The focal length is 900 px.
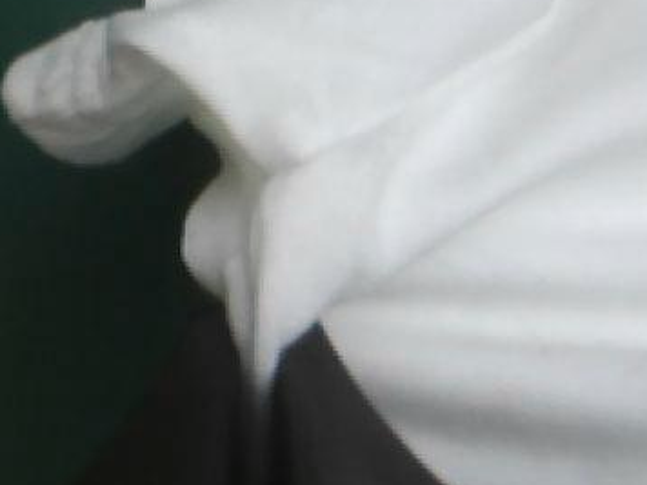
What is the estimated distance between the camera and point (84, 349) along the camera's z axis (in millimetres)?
216

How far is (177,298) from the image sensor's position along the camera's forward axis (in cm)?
21.7

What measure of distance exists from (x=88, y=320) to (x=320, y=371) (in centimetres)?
12.9

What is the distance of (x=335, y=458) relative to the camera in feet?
0.271

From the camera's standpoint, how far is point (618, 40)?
194 millimetres

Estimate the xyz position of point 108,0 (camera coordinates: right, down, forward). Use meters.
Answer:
(-0.051, -0.057, 0.206)

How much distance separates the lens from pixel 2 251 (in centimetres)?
21.1

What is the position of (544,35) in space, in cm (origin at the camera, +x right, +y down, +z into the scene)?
(4.7, -4.5, 19.4)

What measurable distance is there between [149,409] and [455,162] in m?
0.106

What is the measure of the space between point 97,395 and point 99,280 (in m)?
0.027

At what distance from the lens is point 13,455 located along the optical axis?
21.6 cm

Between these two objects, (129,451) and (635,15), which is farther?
(635,15)

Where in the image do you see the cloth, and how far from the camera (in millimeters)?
[551, 197], 187 millimeters

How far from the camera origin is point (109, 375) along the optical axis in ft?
0.712

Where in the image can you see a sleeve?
[89, 86]

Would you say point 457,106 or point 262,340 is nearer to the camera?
point 262,340

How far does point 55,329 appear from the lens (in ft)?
0.704

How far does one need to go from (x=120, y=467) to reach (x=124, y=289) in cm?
13.9
